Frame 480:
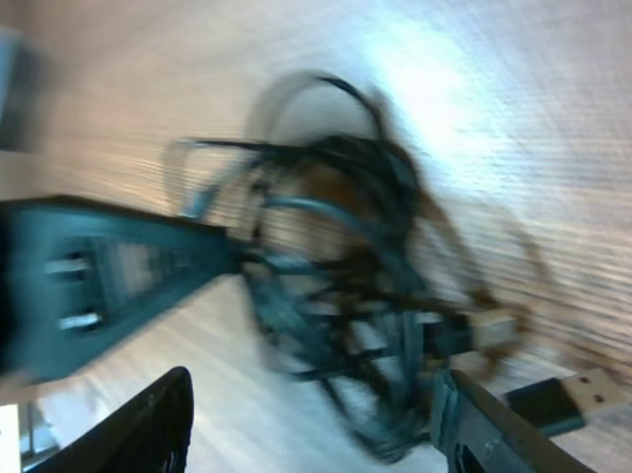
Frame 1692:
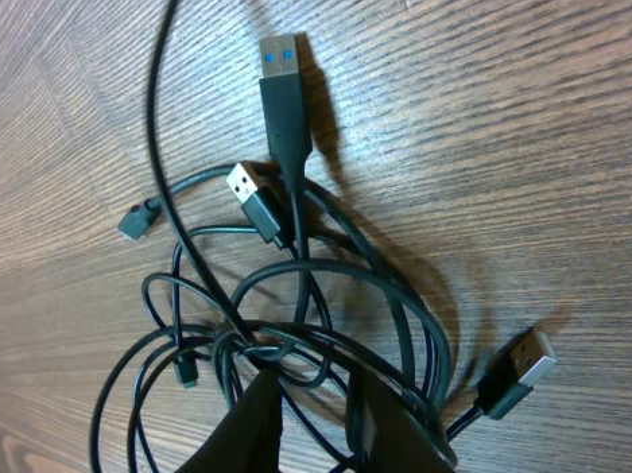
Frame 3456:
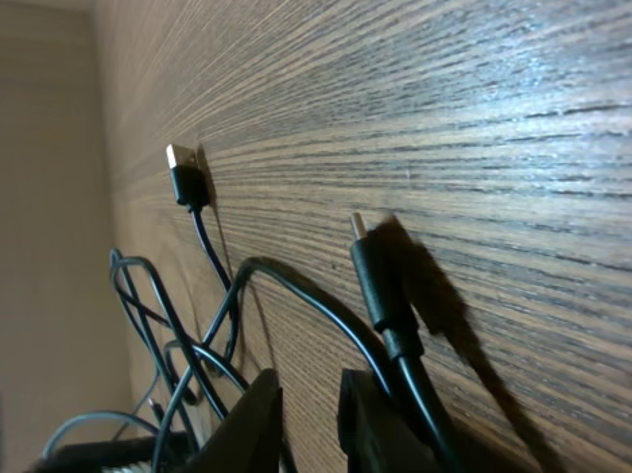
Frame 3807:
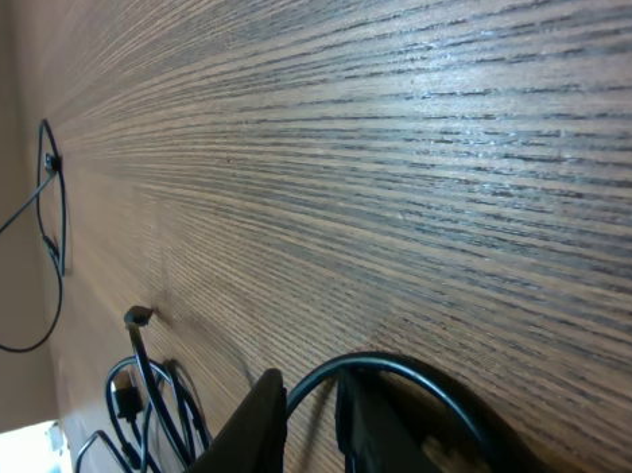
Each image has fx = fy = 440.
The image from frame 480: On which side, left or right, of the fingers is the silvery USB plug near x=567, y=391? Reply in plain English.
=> The silvery USB plug near x=567, y=391 is positioned to the gripper's right.
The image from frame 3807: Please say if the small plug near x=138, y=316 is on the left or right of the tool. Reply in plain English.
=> For alignment with the small plug near x=138, y=316, the direction of travel is left.
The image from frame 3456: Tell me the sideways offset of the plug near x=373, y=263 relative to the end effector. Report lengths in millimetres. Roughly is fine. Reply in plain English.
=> Laterally, the plug near x=373, y=263 lies away from the gripper tips by 10 mm to the right.
